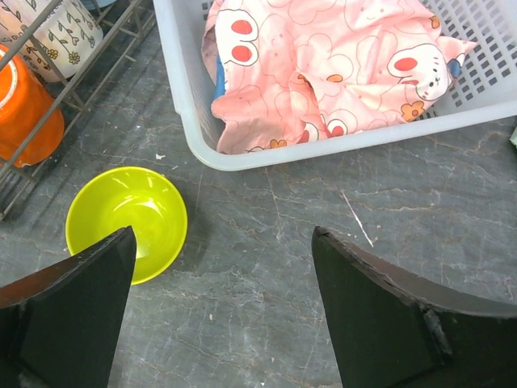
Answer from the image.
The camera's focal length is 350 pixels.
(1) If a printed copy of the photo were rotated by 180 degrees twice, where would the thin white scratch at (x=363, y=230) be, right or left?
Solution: right
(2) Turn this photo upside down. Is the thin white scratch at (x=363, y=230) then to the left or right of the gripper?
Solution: left
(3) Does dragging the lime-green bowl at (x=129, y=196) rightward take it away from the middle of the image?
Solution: no
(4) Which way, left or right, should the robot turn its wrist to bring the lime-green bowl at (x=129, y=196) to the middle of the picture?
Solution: left
